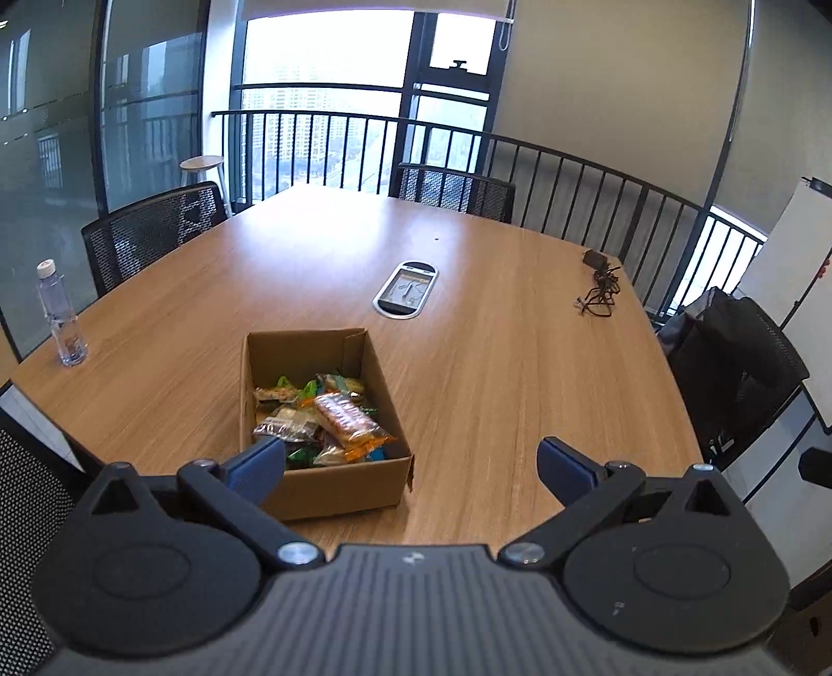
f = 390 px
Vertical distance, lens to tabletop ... 39.0 centimeters
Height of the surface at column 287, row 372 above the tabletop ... 4.5 centimeters
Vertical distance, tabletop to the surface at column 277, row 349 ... 8.1 centimeters
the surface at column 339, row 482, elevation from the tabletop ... 8.4 centimeters
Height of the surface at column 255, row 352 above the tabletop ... 7.9 centimeters
